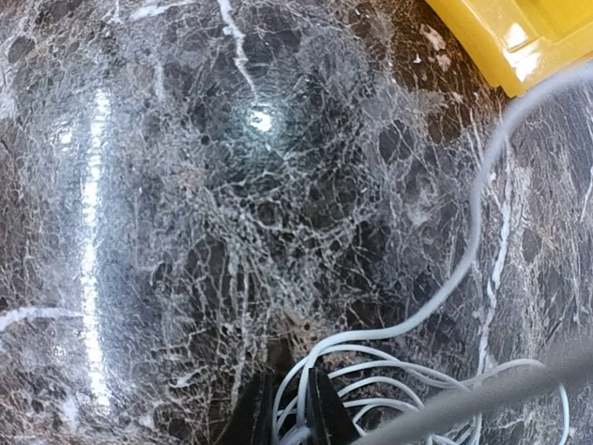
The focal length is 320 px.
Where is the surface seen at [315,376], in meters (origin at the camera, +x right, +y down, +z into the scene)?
(0.006, 0.048, 0.092)

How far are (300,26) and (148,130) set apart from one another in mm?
76

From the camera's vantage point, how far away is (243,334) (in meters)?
0.098

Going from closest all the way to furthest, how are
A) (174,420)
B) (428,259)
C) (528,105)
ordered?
(174,420) < (428,259) < (528,105)

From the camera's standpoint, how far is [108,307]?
3.57 inches

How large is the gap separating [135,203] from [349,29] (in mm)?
113

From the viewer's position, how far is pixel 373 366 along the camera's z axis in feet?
0.341

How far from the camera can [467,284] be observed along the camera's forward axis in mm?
115

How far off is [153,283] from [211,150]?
48 millimetres

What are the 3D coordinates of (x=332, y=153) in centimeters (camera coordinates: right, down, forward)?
(1.3, -2.5, 11.3)

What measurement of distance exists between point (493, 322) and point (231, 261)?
0.361 ft

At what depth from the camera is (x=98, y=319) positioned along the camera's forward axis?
8.9 centimetres

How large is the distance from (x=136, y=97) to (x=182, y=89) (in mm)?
18

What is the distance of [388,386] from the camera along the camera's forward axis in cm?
10.4

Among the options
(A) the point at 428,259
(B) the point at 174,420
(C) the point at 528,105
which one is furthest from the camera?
(C) the point at 528,105

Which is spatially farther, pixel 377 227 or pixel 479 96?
pixel 479 96

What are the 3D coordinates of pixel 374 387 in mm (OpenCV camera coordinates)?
(28, 59, 103)

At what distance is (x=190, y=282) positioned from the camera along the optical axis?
97 mm

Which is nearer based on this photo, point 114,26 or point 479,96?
point 114,26

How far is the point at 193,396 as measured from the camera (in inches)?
3.61

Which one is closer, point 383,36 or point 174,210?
point 174,210

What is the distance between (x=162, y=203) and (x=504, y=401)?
0.167 m

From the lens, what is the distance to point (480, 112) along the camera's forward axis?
131 mm
